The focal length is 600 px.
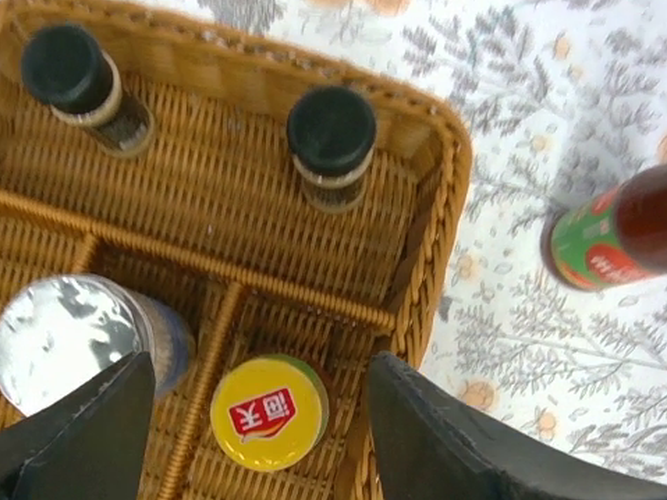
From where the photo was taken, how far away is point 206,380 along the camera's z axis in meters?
0.309

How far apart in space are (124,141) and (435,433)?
30.7 cm

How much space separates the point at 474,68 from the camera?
16.51 inches

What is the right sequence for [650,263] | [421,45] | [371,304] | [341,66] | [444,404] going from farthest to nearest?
[421,45], [371,304], [341,66], [650,263], [444,404]

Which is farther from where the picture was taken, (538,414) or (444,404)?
(538,414)

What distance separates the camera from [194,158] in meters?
0.381

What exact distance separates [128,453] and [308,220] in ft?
0.889

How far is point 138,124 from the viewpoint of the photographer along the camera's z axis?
1.147 feet

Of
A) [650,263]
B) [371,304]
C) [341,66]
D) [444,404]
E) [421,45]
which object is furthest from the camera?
[421,45]

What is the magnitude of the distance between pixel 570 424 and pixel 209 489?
0.224 m

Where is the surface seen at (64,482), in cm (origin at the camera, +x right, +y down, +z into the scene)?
(-3.8, 3.3, 8.0)

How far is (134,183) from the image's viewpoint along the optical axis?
0.376 metres

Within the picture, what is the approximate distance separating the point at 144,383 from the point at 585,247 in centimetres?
28.0

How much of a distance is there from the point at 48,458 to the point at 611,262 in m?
0.315

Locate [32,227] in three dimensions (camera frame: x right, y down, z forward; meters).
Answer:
(-0.191, -0.015, 0.364)

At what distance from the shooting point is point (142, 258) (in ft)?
1.142

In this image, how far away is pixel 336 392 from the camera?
363 millimetres

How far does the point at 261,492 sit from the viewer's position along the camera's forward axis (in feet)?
1.141

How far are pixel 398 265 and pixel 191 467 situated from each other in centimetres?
17.5

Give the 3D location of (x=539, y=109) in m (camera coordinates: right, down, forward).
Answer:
(0.133, -0.091, 0.418)

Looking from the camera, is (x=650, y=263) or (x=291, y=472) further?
(x=291, y=472)

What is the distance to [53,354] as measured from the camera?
0.208 meters

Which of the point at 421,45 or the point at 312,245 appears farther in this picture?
the point at 421,45
